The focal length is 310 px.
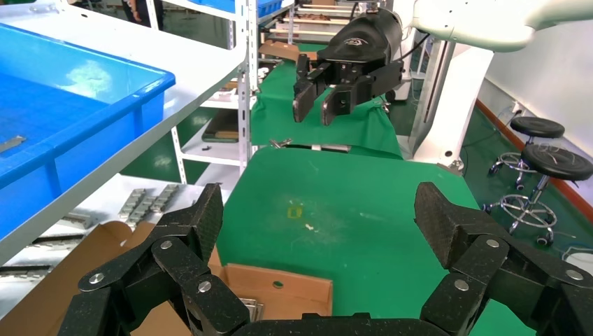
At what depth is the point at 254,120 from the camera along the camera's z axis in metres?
1.355

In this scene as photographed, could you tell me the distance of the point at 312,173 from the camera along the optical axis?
0.806m

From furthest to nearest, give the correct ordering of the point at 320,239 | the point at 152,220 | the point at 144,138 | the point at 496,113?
the point at 496,113 > the point at 152,220 > the point at 320,239 > the point at 144,138

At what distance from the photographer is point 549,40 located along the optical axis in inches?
97.57

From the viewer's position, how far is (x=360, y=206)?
709 mm

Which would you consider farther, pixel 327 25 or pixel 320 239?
pixel 327 25

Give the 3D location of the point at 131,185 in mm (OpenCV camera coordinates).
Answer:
(-495, 42, 906)

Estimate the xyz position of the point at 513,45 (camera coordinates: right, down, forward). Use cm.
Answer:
(35.7, -20.8, 49.7)

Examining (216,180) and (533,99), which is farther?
(533,99)

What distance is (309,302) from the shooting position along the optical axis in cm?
49.8

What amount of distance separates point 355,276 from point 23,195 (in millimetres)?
479

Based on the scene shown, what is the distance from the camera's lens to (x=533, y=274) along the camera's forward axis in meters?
0.096

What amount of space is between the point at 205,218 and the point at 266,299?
0.413 metres

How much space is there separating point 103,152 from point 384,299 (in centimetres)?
46.7

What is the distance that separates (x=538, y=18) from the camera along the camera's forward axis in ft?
1.521

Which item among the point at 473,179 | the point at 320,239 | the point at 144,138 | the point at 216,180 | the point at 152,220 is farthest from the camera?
the point at 473,179

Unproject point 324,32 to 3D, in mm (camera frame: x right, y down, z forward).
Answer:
(207, -1079, 2351)

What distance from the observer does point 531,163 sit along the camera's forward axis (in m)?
1.626

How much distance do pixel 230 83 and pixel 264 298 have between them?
1297mm

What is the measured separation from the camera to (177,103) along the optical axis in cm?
47.2

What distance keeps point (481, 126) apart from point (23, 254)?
3460mm

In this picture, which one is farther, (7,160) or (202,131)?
(202,131)

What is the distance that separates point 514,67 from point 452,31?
3.045 m
